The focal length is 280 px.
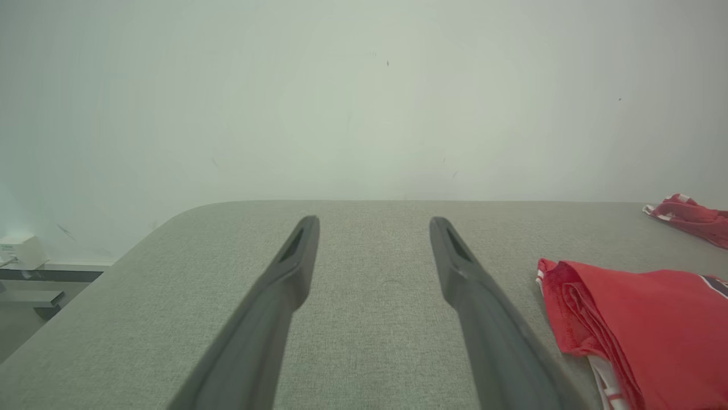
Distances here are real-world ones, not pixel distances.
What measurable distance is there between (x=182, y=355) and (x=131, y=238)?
0.718 metres

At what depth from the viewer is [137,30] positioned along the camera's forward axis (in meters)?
0.543

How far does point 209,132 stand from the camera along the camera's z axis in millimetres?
637

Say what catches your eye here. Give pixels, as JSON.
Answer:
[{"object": "white box", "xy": [20, 250]}]

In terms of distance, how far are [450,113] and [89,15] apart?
801mm

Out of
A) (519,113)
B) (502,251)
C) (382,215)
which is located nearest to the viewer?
(502,251)

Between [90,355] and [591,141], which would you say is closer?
[90,355]

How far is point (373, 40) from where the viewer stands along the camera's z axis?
22.48 inches

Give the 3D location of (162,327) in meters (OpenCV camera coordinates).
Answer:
(-0.196, 0.108, 0.258)

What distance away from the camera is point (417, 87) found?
0.612 m

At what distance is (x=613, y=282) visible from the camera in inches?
9.65

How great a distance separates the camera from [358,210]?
472mm

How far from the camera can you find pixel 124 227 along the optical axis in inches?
28.87

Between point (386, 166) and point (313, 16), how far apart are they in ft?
1.151

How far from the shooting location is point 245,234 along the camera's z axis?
40.6cm

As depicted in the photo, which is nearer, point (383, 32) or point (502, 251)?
point (502, 251)

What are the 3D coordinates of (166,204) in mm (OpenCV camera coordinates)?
(-519, -31, 707)

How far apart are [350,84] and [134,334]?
1.867ft
